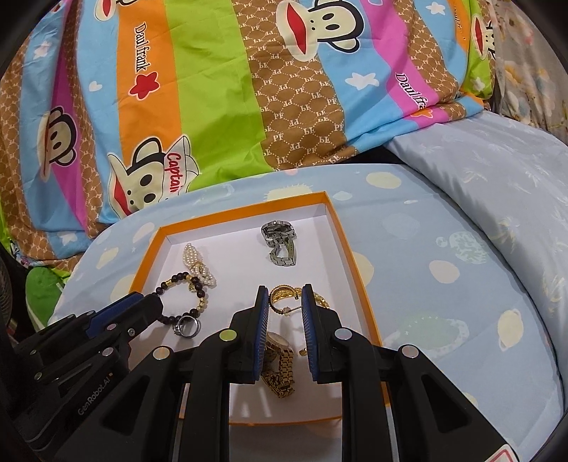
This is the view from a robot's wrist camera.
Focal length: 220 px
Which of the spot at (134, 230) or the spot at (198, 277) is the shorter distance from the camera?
the spot at (198, 277)
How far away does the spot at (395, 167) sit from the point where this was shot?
304 mm
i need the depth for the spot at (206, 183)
342 mm
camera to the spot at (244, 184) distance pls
328 mm
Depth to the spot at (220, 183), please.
338 mm
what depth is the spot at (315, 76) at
326 mm
